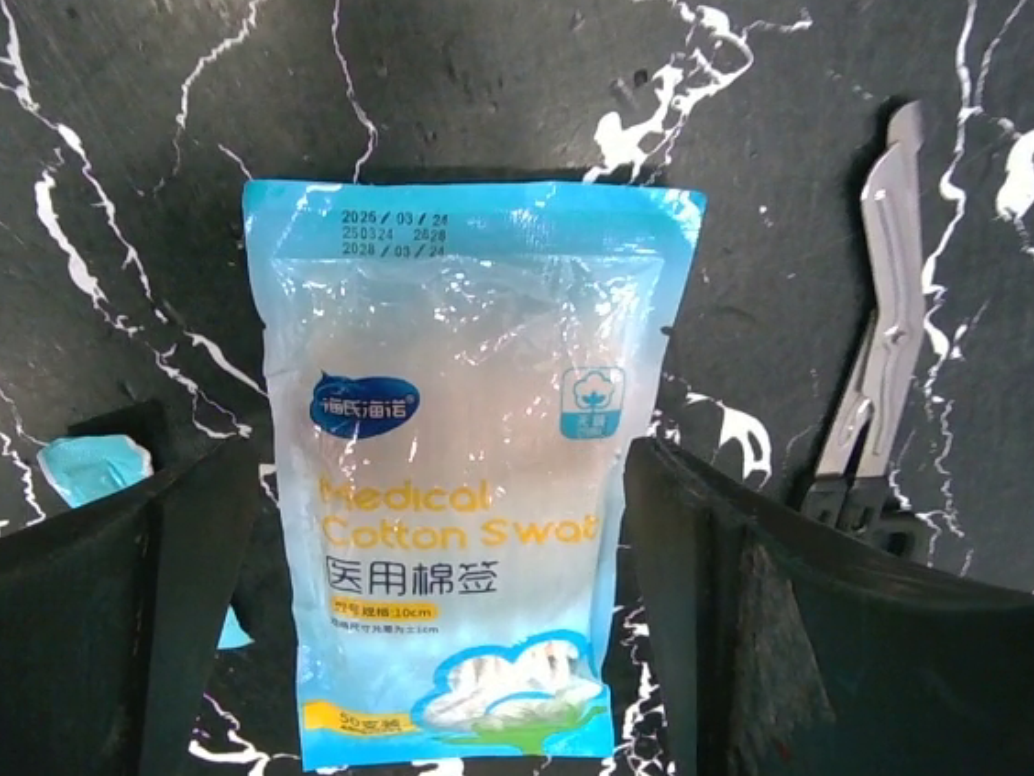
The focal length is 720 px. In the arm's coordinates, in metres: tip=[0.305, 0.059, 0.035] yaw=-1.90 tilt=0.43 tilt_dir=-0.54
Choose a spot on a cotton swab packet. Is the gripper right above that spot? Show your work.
Cotton swab packet: at (472, 472)
Going straight down, the gripper lands at: (437, 424)
Offset right in the picture ≈ 0.007 m
Offset up in the picture ≈ -0.012 m
Picture right, in the arm's axes = (cos(yaw), sin(yaw)) = (cos(-1.90), sin(-1.90)) = (-0.323, -0.946)
Picture up, in the arm's axes = (-sin(yaw), cos(yaw)) = (0.946, -0.323)
Move = offset right * picture right + offset up * picture up = 0.007 * (-0.323, -0.946) + (-0.012) * (0.946, -0.323) = (-0.014, -0.003) m
New position = tip + move = (0.305, 0.059) + (-0.014, -0.003) = (0.291, 0.056) m
Length of the move = sqrt((-0.014)^2 + (-0.003)^2) = 0.014 m
Lined up (within 0.02 m)? 0.014 < 0.02, so yes
